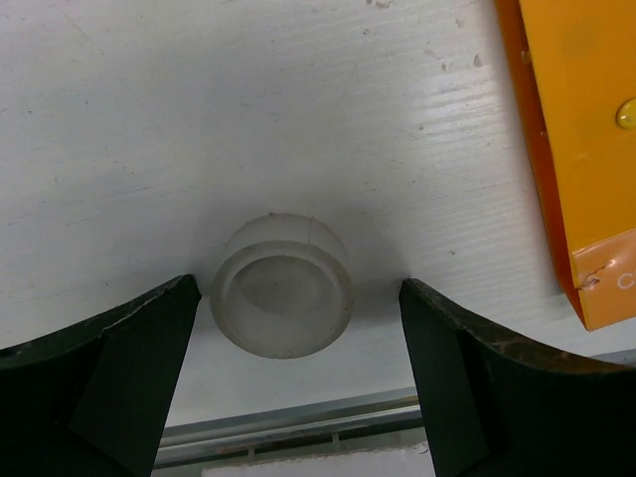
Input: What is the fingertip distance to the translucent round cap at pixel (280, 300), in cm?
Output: 1.0cm
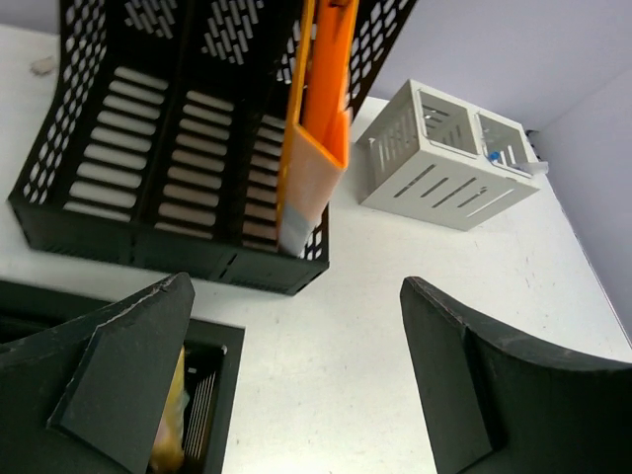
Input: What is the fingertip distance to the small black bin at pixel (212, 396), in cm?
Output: 13.1cm
